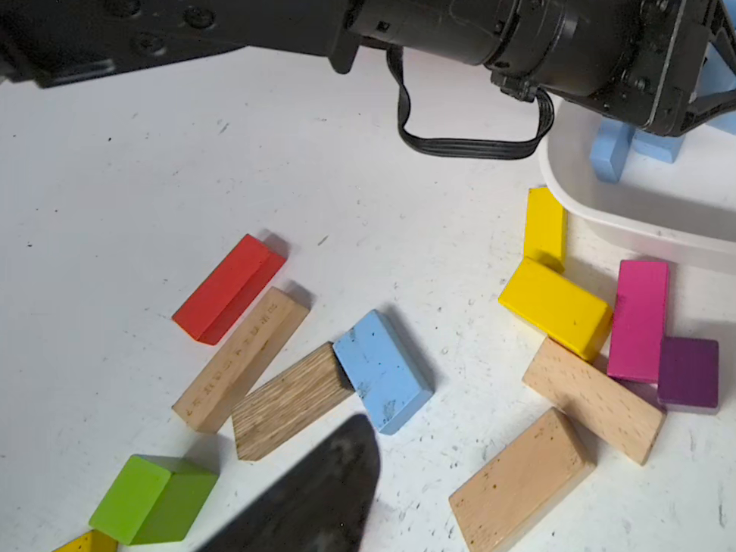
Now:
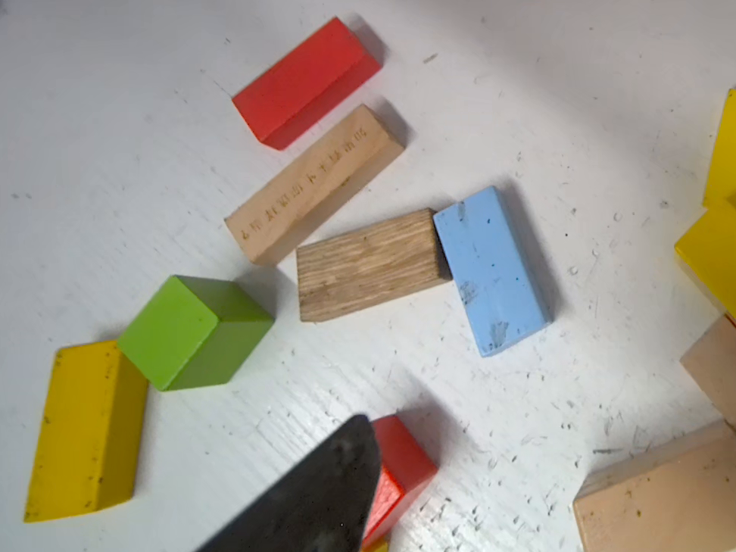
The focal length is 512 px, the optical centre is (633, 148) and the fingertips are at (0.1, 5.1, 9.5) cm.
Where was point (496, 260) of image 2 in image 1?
[382, 359]
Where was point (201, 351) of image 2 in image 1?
[158, 502]
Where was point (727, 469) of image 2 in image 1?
[550, 431]
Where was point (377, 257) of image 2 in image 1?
[293, 389]
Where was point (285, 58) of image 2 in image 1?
[211, 275]
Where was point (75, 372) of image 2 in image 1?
out of view
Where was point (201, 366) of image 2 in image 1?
[159, 519]
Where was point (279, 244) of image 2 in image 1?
[217, 410]
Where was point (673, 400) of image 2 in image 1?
[524, 413]
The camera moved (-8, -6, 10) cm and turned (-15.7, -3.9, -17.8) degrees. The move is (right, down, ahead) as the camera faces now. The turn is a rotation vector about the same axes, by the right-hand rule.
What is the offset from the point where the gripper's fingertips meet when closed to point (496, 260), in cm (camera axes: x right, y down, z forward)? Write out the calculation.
Match in image 1: (382, 359)
Lens distortion: small, but non-square pixels can throw off triangulation
Estimated depth: about 21.2 cm
Right of the camera: about -5.7 cm
Down from the camera: about 4.3 cm
From the fingertips = (right, down, depth) - fingertips = (-5.7, 4.3, 21.2) - (0.1, 5.1, 9.5) = (-5.8, -0.8, 11.7) cm
If I closed now, would that point be between the fingertips? no
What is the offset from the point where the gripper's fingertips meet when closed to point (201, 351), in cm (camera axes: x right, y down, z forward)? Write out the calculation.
Match in image 1: (158, 502)
Lens distortion: small, but non-square pixels can throw off triangulation
Estimated depth: about 19.6 cm
Right of the camera: about -16.6 cm
Down from the camera: about 7.3 cm
From the fingertips = (right, down, depth) - fingertips = (-16.6, 7.3, 19.6) - (0.1, 5.1, 9.5) = (-16.7, 2.2, 10.1) cm
If I closed now, would that point be between the fingertips? no
